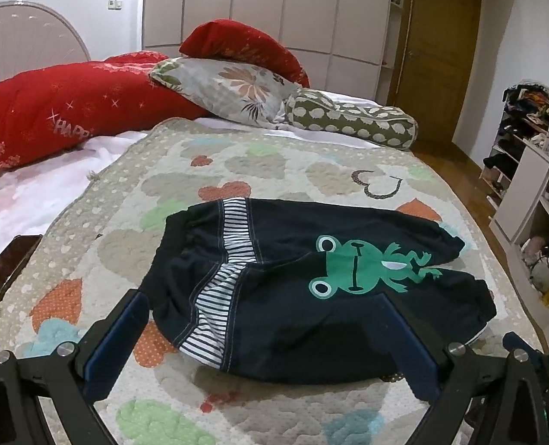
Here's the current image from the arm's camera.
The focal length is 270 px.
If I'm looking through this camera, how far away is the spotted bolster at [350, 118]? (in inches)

28.9

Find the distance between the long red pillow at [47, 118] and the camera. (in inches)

17.7

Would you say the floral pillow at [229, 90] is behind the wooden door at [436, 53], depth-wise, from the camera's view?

no

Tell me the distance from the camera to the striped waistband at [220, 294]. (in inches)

10.9

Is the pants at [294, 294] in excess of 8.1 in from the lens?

yes

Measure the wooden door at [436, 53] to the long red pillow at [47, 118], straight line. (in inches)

124.2

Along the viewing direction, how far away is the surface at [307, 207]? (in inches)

16.3

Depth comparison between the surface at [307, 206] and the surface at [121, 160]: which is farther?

surface at [121, 160]

